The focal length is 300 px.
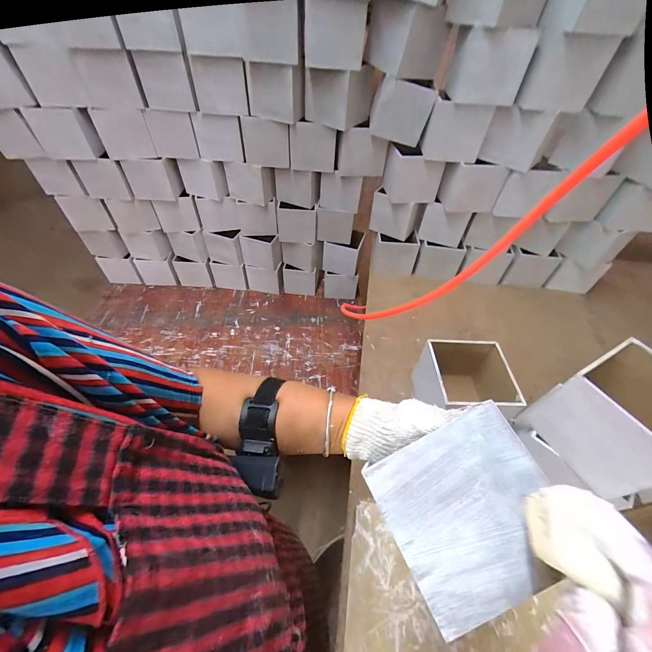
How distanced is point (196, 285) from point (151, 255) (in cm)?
16.8

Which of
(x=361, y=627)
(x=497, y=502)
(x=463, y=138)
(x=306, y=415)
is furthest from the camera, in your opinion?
(x=463, y=138)

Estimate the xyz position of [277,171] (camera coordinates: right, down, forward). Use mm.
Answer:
(-128, -410, 803)

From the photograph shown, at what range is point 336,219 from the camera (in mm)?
908

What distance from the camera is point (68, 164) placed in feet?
2.536

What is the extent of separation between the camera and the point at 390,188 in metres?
0.778

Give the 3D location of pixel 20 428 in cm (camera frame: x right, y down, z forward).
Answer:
(-12.8, 4.3, 12.7)

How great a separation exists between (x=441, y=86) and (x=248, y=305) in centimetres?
80.3

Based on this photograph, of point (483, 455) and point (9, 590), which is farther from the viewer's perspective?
point (483, 455)

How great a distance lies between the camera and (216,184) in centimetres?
85.2

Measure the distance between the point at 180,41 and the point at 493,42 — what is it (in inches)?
22.27

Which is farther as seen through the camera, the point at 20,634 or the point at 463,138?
the point at 463,138

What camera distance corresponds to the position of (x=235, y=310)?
105.0 cm

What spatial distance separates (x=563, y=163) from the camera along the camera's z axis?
66.6cm

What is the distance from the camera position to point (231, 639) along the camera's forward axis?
162 millimetres

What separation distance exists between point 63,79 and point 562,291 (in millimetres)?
1339

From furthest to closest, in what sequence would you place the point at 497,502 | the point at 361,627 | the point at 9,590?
1. the point at 361,627
2. the point at 497,502
3. the point at 9,590

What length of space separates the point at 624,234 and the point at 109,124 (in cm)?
124.4

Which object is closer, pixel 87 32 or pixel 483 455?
pixel 483 455

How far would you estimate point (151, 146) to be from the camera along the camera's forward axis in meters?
0.757

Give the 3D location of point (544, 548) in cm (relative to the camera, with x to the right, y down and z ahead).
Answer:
(11.6, 11.8, 16.2)

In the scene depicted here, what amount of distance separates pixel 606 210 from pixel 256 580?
0.992m

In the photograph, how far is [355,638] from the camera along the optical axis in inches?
16.10
